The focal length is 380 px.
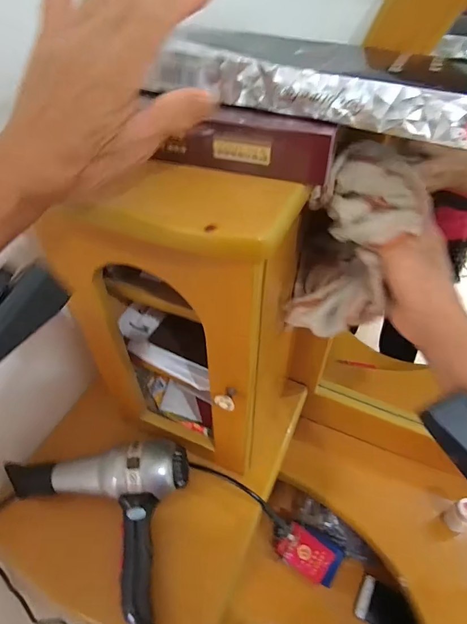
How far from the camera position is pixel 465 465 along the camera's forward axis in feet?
0.869

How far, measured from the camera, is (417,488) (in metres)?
0.672

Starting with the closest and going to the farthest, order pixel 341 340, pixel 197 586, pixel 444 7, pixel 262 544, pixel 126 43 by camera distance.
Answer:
pixel 126 43 < pixel 444 7 < pixel 197 586 < pixel 262 544 < pixel 341 340

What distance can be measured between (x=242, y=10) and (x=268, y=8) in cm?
2.6

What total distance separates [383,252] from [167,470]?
411 mm

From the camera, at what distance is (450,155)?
1.461ft

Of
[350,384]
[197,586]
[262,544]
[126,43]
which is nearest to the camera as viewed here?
[126,43]

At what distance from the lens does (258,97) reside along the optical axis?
28.2 centimetres

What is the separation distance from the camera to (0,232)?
0.686ft

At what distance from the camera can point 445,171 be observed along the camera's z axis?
461 mm

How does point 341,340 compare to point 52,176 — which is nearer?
point 52,176

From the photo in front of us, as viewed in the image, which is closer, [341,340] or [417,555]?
[417,555]

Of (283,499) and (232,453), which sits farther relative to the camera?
(283,499)

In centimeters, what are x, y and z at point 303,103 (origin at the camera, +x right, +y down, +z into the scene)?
(5.0, -14.7, 27.1)

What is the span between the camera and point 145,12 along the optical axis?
0.211m

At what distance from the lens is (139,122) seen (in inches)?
8.91

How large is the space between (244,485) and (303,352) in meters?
0.225

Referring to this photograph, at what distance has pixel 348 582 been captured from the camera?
69.5 cm

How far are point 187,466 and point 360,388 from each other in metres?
0.508

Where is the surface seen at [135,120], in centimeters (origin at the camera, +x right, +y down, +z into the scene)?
(-5.7, -11.2, 22.5)

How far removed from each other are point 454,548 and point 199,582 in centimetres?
41.3

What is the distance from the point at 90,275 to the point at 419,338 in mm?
311

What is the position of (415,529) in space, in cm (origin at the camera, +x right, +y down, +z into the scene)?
(31.1, 37.0, 65.5)
